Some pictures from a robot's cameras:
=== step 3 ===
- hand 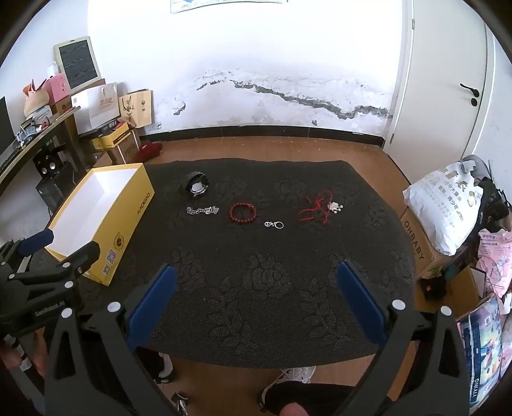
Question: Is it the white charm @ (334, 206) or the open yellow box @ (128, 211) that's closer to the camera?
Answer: the open yellow box

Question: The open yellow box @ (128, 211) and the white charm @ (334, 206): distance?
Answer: 510 mm

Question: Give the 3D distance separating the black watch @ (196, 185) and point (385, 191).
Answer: 1295 mm

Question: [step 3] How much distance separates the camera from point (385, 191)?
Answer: 1199 mm

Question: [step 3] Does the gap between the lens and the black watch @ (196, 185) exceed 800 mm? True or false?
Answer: false

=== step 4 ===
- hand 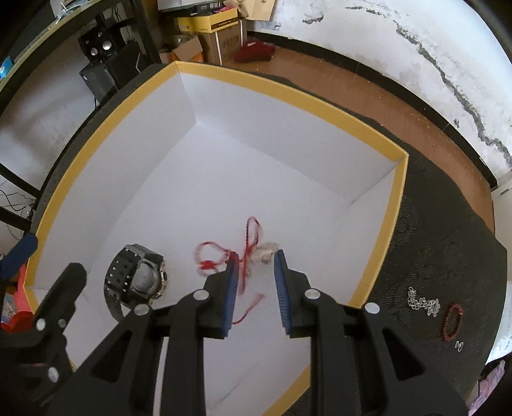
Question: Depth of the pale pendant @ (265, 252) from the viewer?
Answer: 192 mm

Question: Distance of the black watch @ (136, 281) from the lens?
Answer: 149 mm

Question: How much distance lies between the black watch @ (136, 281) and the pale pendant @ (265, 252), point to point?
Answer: 131 mm

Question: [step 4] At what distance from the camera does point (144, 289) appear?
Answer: 157 mm

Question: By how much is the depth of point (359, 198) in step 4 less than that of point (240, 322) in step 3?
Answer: 107 mm

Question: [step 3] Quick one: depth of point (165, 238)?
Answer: 411 mm

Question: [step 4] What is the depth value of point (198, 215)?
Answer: 207 mm

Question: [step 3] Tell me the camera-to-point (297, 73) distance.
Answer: 1276 mm

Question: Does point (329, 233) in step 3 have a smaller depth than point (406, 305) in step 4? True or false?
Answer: false

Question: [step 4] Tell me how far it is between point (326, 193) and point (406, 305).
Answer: 181 mm

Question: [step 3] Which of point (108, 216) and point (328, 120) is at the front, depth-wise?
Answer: point (108, 216)

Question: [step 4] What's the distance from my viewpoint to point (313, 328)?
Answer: 64 mm

